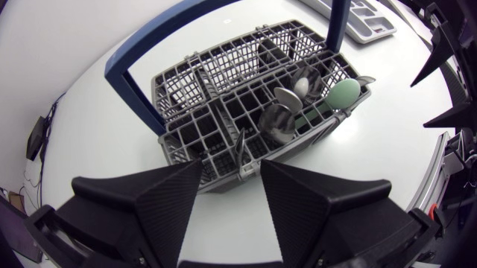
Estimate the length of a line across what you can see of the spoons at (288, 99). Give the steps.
Real size: about 2.7 cm
Endpoints: (274, 88), (301, 109)
Size in pixels = sqrt((301 - 274)^2 + (109 - 88)^2) = 34 px
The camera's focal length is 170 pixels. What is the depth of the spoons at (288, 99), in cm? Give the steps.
Depth = focal length * real size / size in pixels = 170 * 2.7 / 34 = 13.5 cm
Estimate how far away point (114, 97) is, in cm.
36.0
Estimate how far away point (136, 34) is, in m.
0.077
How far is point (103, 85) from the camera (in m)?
0.394
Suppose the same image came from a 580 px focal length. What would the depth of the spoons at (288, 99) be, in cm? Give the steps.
Depth = focal length * real size / size in pixels = 580 * 2.7 / 34 = 46.1 cm
